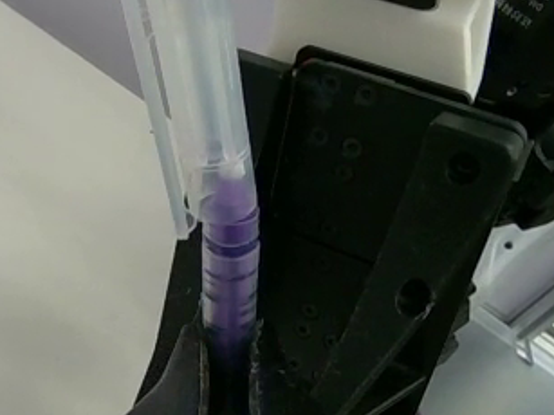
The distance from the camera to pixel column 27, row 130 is 0.581m.
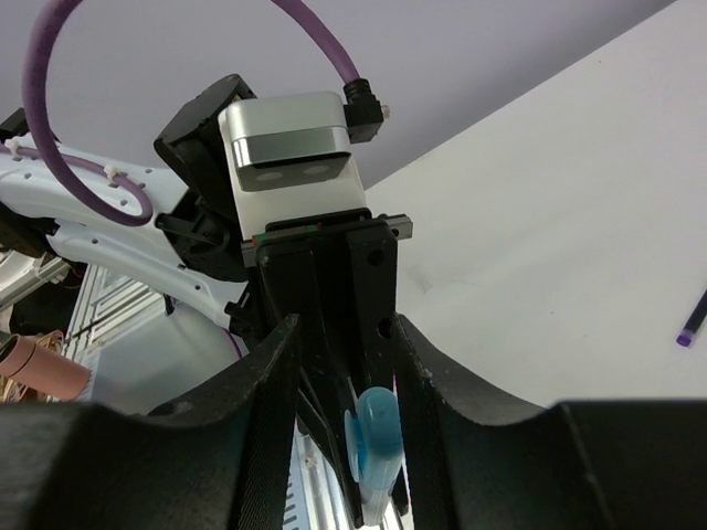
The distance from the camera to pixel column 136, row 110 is 0.609m.
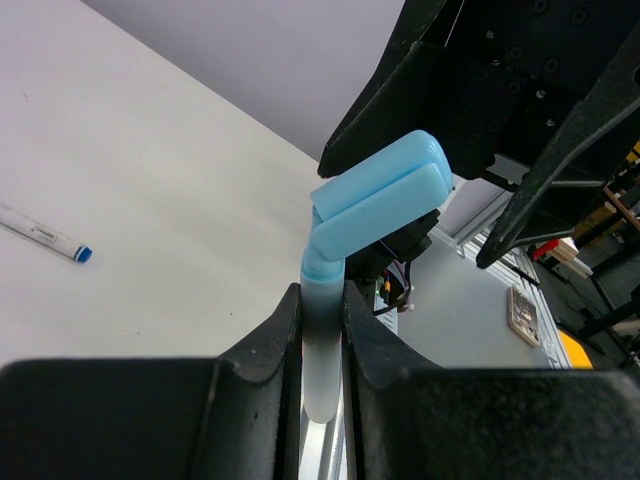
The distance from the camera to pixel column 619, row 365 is 3.455m.
